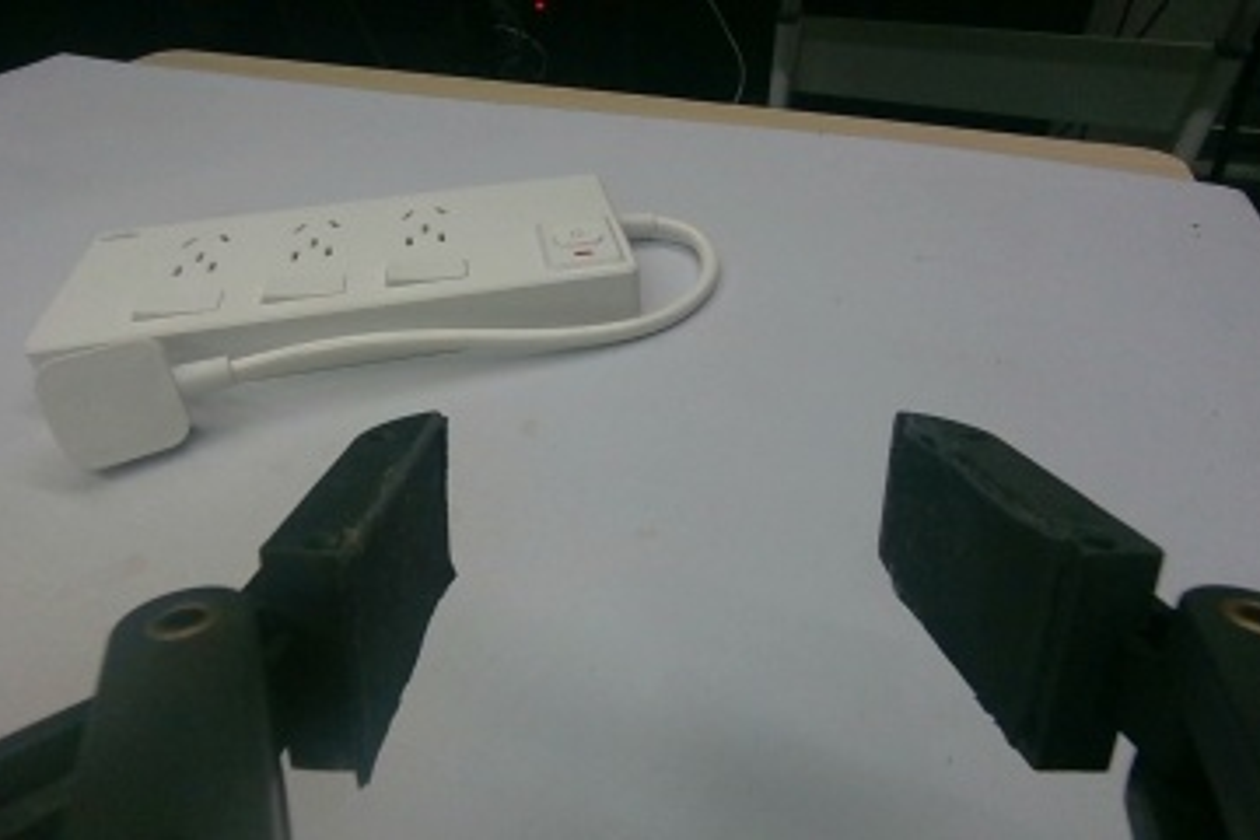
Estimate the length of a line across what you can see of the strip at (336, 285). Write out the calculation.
Actual span: about 20.6 cm
Endpoints: (36, 372), (611, 206)
Span in pixels = sqrt((611 - 36)^2 + (372 - 206)^2) = 598 px
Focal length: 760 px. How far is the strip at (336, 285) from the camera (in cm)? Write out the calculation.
Depth = focal length * actual span / span in pixels = 760 * 20.6 / 598 = 26.2 cm
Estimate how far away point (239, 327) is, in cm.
26.1
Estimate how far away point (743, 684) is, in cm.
17.9
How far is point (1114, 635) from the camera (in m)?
0.068
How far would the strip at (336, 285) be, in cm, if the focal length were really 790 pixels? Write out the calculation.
Depth = focal length * actual span / span in pixels = 790 * 20.6 / 598 = 27.2 cm
